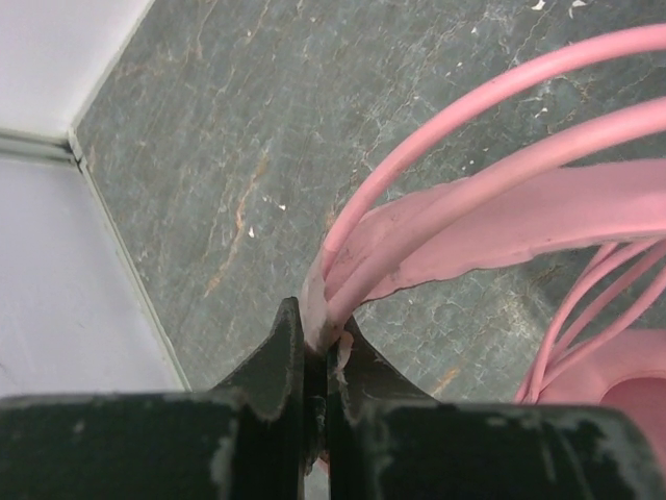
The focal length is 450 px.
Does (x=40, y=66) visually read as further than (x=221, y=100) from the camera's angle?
Yes

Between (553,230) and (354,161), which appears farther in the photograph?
(354,161)

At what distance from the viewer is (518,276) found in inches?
13.11

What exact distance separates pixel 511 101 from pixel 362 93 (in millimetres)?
126

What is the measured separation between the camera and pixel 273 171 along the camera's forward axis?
449 mm

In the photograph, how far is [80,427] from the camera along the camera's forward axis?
33mm

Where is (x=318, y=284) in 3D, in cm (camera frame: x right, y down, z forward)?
(-0.3, 0.8, 10.8)

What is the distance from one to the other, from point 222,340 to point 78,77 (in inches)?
16.48

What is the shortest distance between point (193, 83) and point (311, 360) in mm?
484

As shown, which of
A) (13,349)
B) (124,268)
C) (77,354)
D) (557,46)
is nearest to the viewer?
(557,46)

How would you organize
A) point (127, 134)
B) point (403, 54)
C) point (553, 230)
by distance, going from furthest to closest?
point (127, 134)
point (403, 54)
point (553, 230)

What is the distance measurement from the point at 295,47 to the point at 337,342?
1.303ft

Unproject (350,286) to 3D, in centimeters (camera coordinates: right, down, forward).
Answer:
(0.4, 0.8, 10.1)

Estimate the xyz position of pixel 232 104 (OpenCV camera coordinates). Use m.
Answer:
(-0.107, -0.155, 0.477)

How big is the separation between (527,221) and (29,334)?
1.867 feet

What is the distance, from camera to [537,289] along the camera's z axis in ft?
1.072

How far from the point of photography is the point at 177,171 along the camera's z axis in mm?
524

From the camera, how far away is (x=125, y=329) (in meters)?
0.599

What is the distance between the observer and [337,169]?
0.411 metres

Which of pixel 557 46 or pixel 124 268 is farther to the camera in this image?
pixel 124 268

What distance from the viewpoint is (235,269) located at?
1.569ft

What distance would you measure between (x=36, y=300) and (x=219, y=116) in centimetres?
31.5

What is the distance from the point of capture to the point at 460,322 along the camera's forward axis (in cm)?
35.6
